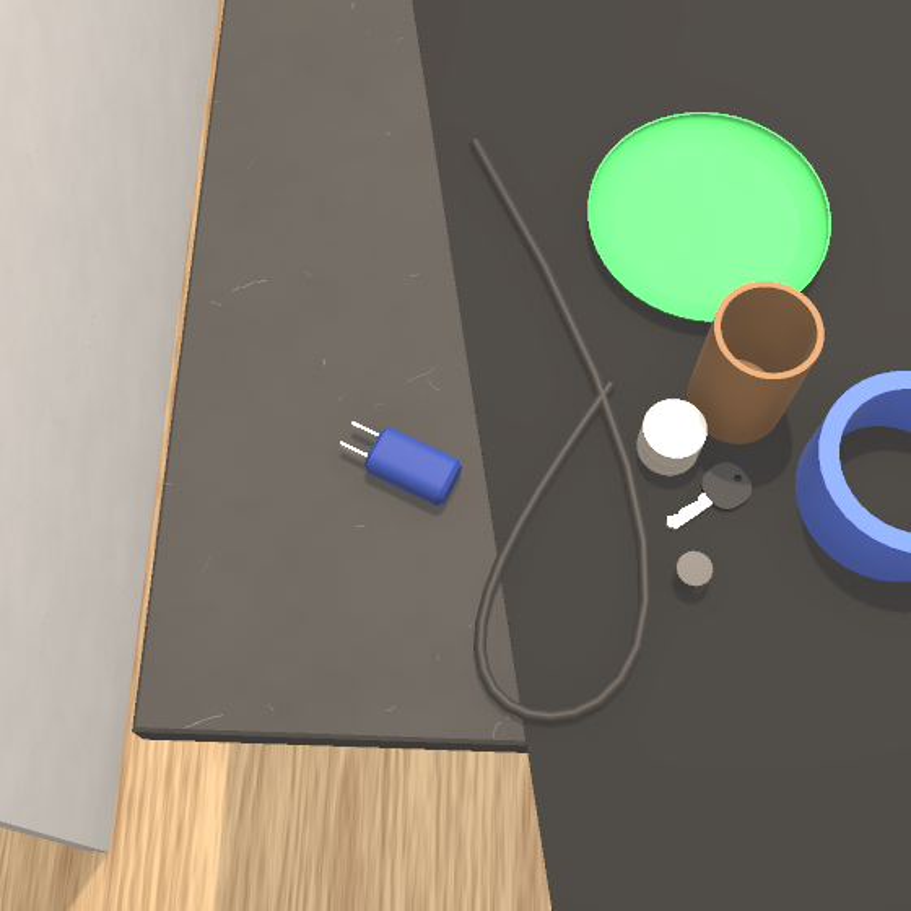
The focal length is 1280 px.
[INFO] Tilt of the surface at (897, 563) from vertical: 0 deg
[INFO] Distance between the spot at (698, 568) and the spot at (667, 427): 2.9 inches
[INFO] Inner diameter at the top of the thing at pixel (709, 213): 5.2 inches
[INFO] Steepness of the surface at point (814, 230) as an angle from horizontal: 24 deg
